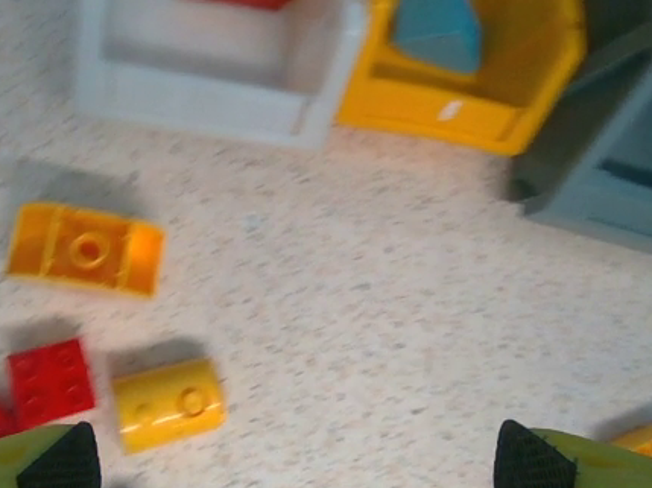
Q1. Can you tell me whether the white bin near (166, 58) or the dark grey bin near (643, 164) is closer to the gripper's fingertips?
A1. the white bin

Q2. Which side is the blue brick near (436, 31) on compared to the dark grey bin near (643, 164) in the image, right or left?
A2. left

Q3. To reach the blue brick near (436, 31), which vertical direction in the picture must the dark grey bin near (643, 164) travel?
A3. up

